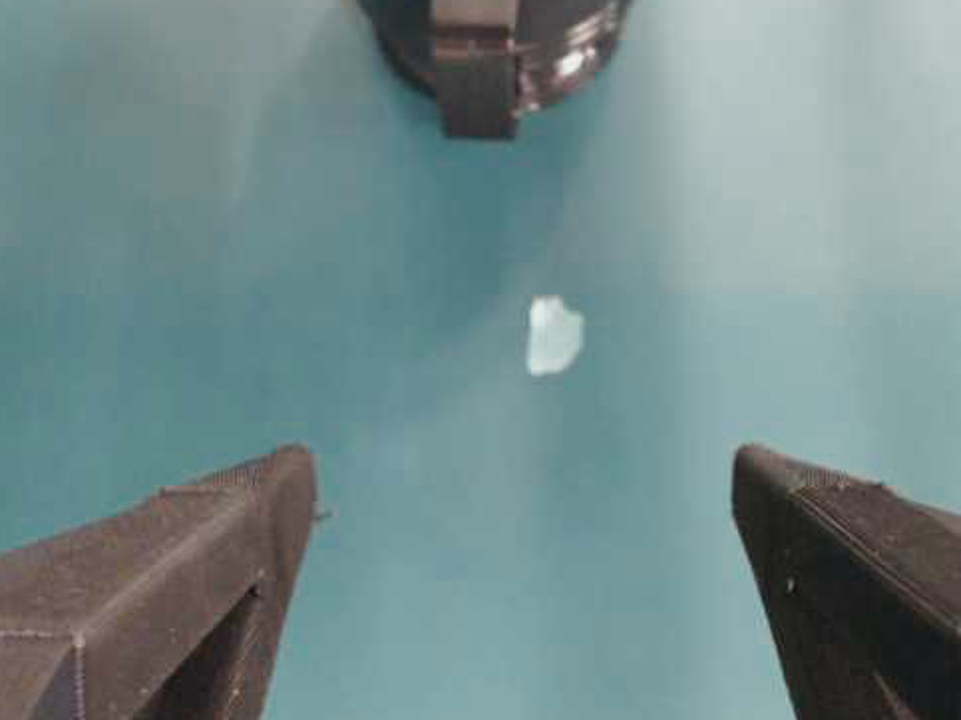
How long is the scrap, as best you can tell, in centimeters?
1.9 cm
Any idea how wide the scrap is, in centimeters?
1.3 cm
